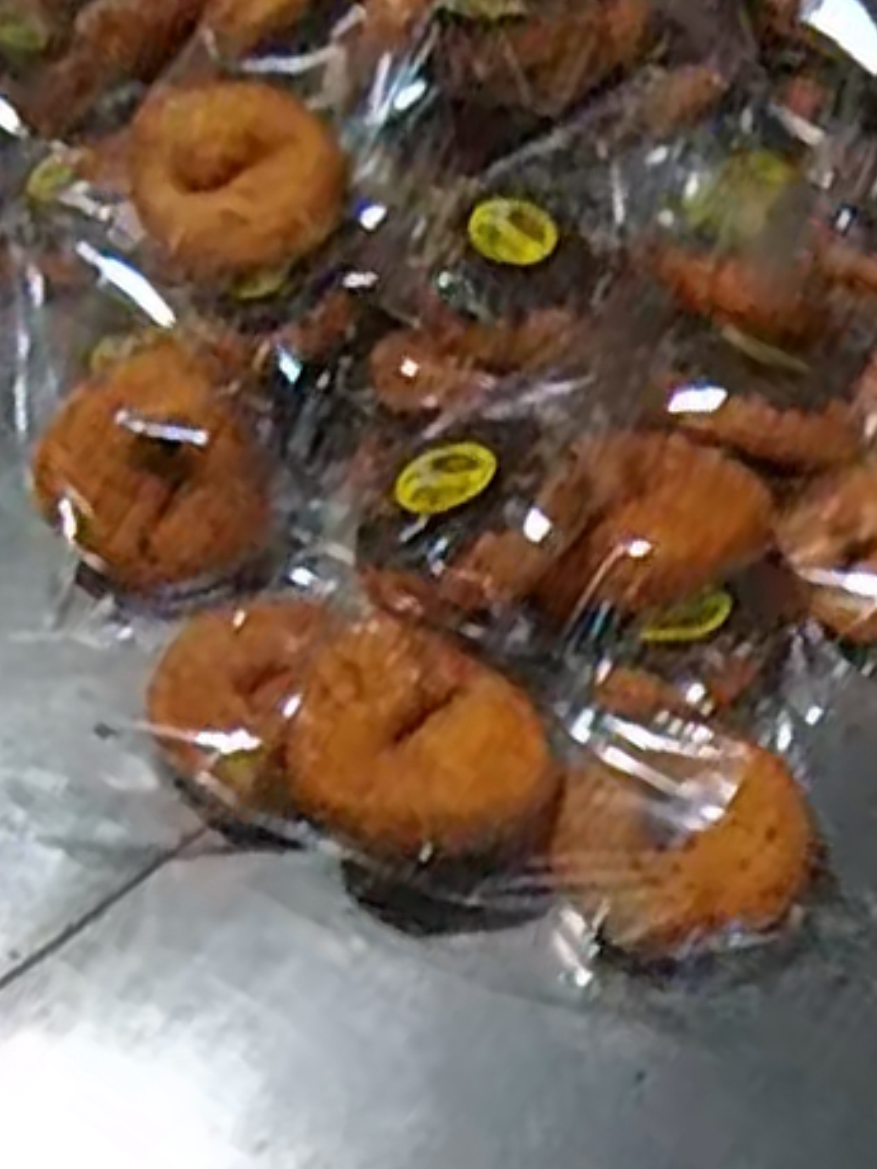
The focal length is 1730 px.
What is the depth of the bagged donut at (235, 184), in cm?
76.6
